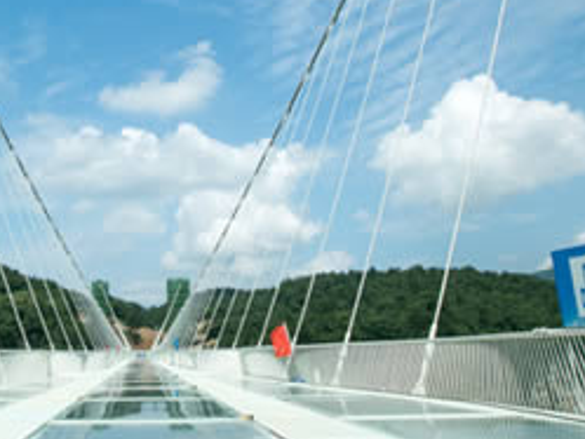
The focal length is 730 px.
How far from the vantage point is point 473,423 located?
5.58m

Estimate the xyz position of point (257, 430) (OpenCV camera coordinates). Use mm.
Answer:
(-255, 1363, 4848)

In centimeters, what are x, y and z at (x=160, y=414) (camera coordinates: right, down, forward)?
(-110, 161, 602)

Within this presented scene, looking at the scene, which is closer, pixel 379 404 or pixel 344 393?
pixel 379 404

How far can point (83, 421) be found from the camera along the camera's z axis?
5400mm

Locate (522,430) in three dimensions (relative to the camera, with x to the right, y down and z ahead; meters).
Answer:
(1.40, 1.34, 5.15)

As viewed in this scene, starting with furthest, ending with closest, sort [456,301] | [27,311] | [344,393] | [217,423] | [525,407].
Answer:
[27,311] > [456,301] > [344,393] > [525,407] > [217,423]

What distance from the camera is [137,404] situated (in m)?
7.15

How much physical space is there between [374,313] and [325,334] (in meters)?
2.61

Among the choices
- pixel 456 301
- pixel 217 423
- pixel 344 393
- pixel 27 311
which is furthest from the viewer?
pixel 27 311

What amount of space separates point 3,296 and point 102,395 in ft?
143

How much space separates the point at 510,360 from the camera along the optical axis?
7.41 meters

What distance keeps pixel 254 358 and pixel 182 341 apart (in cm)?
4267

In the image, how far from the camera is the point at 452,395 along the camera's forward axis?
27.6 ft

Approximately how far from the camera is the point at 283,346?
48.5ft

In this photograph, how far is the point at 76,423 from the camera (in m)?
5.23

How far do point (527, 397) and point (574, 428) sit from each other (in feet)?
5.86

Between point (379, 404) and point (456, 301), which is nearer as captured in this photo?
point (379, 404)

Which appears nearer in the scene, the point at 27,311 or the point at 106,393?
the point at 106,393

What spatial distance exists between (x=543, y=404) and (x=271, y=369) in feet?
34.4

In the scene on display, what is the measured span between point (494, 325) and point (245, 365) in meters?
14.6

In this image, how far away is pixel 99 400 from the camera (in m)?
8.06

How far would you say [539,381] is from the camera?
6942mm
